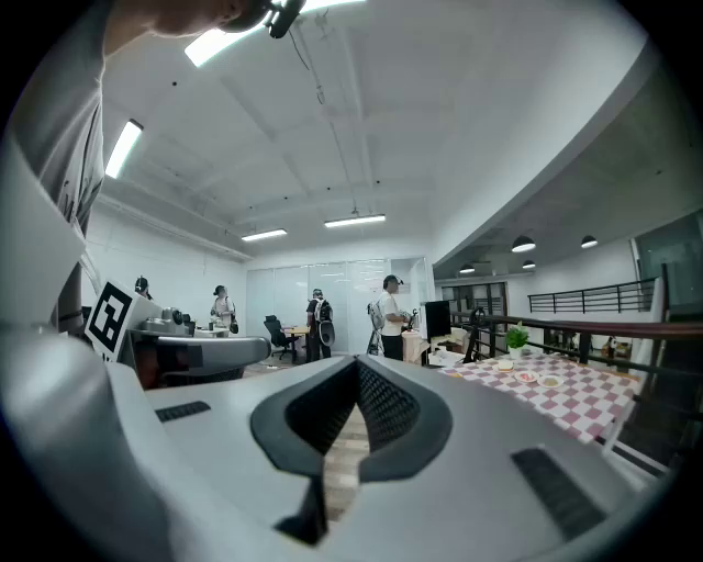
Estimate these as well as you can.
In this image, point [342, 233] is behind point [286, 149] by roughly 2.07 metres.
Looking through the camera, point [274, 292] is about 4.46 metres away.
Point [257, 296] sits 4.52 metres from the camera.
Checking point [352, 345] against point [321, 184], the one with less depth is point [321, 184].
